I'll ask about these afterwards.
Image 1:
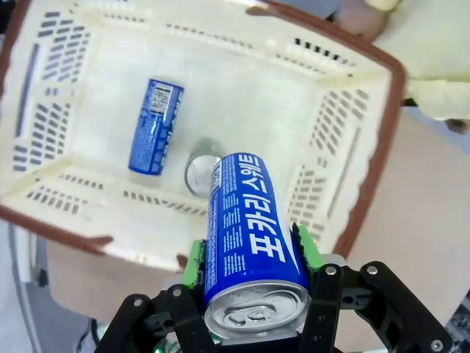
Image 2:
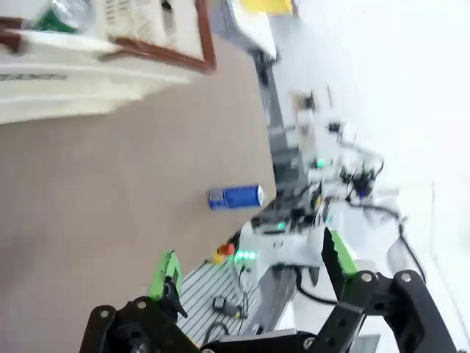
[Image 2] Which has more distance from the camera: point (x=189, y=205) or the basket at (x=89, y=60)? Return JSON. {"estimate": "point (x=189, y=205)"}
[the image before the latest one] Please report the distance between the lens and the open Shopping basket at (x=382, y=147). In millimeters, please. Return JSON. {"estimate_mm": 220}
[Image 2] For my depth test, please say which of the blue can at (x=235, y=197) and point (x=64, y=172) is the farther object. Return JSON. {"estimate": "blue can at (x=235, y=197)"}
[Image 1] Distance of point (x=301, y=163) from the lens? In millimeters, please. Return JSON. {"estimate_mm": 394}
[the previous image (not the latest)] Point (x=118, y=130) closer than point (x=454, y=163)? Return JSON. {"estimate": true}
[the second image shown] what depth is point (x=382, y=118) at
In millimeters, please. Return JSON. {"estimate_mm": 3588}
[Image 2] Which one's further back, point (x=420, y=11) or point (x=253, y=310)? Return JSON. {"estimate": "point (x=420, y=11)"}
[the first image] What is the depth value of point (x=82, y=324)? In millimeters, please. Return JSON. {"estimate_mm": 1348}
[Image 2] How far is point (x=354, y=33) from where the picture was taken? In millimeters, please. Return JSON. {"estimate_mm": 3382}
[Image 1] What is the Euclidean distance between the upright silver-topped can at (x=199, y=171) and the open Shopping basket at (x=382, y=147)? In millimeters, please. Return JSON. {"estimate_mm": 240}
